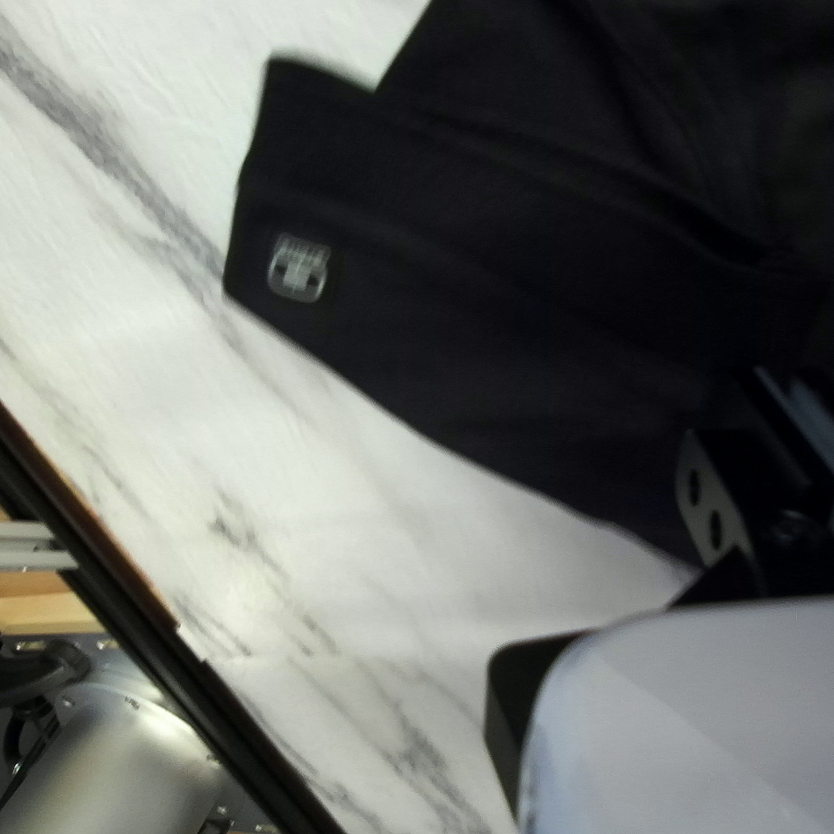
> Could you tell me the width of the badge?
approximately 18 mm
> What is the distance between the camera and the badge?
approximately 244 mm
